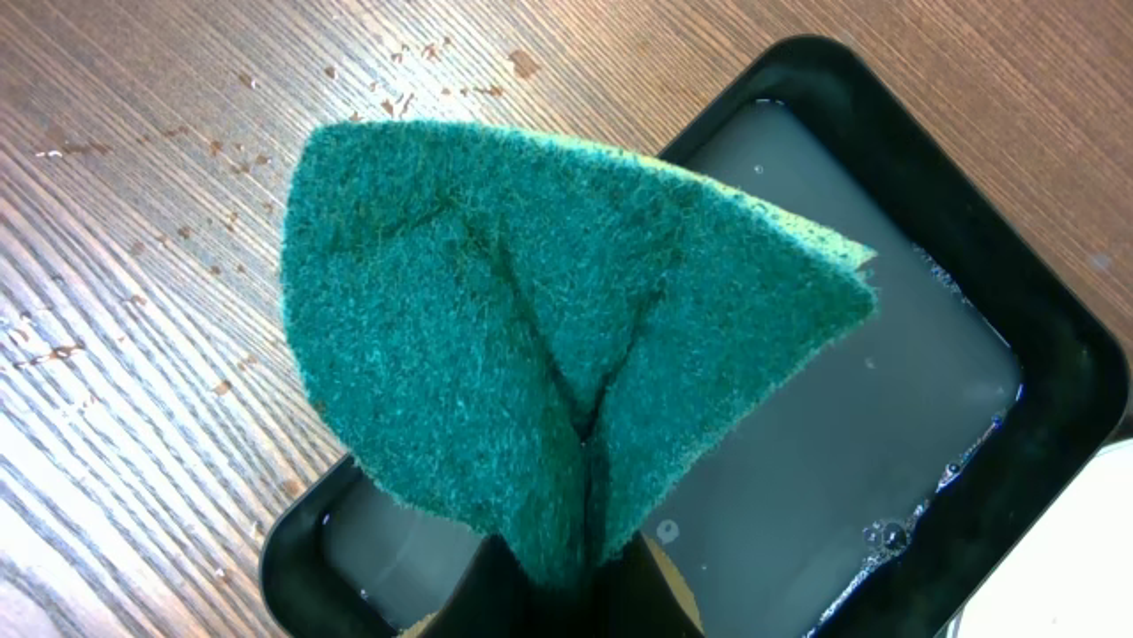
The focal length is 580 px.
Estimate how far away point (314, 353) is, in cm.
8.3
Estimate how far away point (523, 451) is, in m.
0.08
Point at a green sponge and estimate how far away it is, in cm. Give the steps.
Location: (553, 298)
Opposite edges: (463, 520), (622, 151)
Size in pixels = √((622 - 463)² + (520 - 151)²) = 402 px
True size ≈ 5.4 cm
Distance = focal length × true size / size in pixels = 580 × 5.4 / 402 = 7.8 cm
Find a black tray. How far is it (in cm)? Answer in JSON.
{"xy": [808, 73], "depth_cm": 21.2}
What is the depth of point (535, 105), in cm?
23.2
